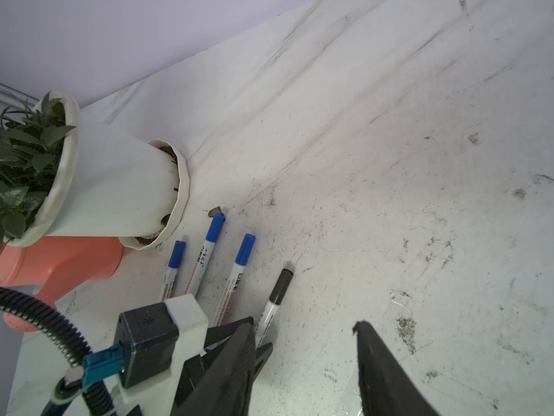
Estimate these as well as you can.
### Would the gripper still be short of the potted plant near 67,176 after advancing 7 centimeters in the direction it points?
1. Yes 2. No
1

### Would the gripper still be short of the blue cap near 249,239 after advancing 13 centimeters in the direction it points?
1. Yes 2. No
1

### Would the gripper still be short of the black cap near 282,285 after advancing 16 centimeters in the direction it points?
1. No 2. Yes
1

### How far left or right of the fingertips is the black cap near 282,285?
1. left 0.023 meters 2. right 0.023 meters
1

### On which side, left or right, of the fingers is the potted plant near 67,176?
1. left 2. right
1

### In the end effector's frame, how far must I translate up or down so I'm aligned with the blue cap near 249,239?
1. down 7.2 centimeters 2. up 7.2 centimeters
1

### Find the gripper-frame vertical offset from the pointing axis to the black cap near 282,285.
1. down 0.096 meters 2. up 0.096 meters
1

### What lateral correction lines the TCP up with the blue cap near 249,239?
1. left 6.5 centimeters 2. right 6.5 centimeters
1

